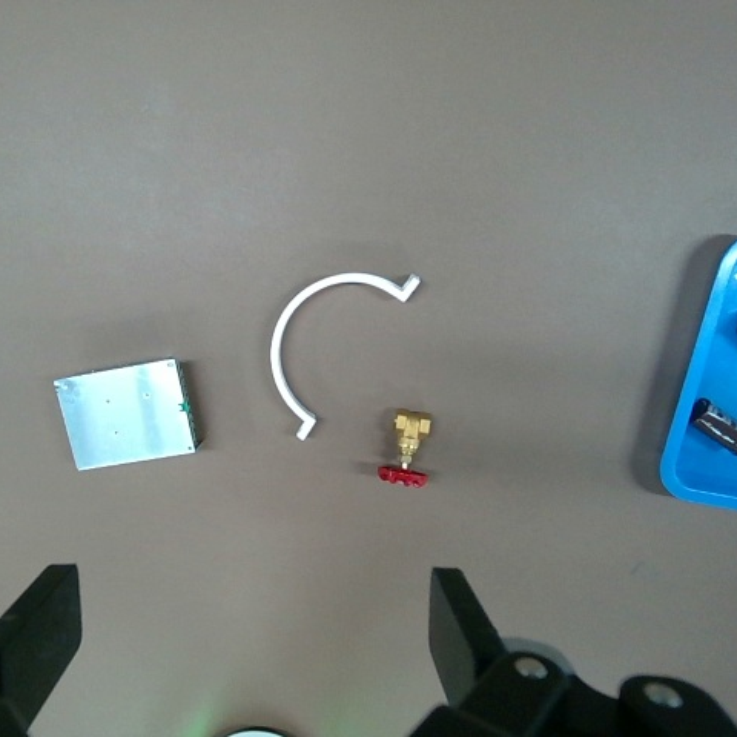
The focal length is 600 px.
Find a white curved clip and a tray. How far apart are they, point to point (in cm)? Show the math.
White curved clip: at (401, 292), depth ~ 57.6 cm
Tray: at (733, 375), depth ~ 58.2 cm
Offset across the image ~ 33.9 cm
Depth offset = 58.2 - 57.6 = 0.6 cm
Total distance = sqrt(offset across the image**2 + depth offset**2) = sqrt(33.9**2 + 0.6**2) = 33.9 cm
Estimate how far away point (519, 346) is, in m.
0.60
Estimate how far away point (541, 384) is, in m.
0.60
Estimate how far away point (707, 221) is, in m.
0.56
